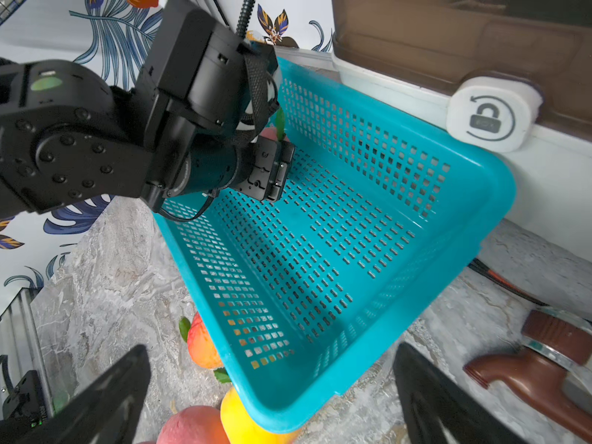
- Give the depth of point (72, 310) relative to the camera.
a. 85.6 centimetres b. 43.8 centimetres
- b.
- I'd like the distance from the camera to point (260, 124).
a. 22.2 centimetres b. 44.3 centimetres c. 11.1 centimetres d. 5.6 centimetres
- a.
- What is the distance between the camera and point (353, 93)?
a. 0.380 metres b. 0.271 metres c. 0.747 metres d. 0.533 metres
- b.
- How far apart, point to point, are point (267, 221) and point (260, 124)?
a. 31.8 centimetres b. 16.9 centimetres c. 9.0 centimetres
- b.
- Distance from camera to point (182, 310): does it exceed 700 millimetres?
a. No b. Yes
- a.
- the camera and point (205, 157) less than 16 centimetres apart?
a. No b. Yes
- a.
